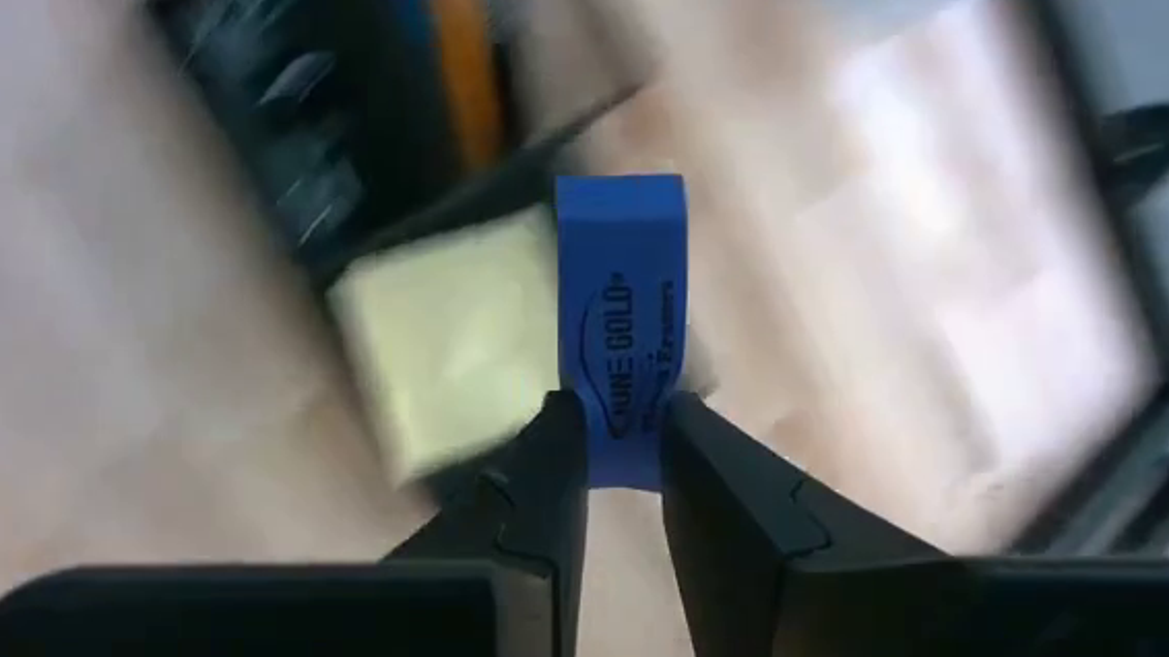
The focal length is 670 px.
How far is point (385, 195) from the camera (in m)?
0.24
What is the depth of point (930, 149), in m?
0.35
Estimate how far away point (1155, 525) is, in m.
0.40
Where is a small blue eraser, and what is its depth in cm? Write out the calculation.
Location: (622, 220)
Edges: (621, 176), (621, 486)
Apparent span = 486 - 176 = 310 px
True span ~ 4.7 cm
Distance from the camera = focal length * true span / apparent span = 670 * 4.7 / 310 = 10.2 cm
